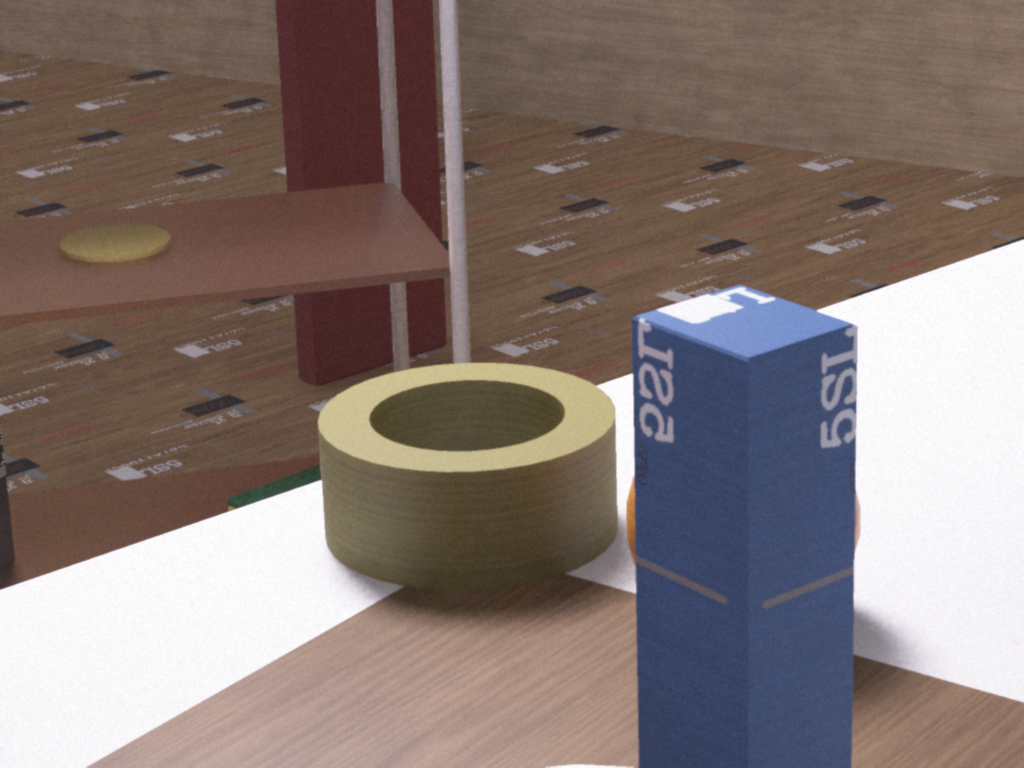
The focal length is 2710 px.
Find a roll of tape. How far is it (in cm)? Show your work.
Position in the image: (469, 495)
Edge pixels: (321, 481), (616, 472)
Apparent size = √((616 − 321)² + (481 − 472)²) = 295 px
Physical size ≈ 11.3 cm
Distance = focal length × physical size ÷ apparent size = 2710 × 11.3 ÷ 295 = 103.8 cm
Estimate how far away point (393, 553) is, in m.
1.014
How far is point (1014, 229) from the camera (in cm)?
366.9
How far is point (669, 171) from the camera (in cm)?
398.1
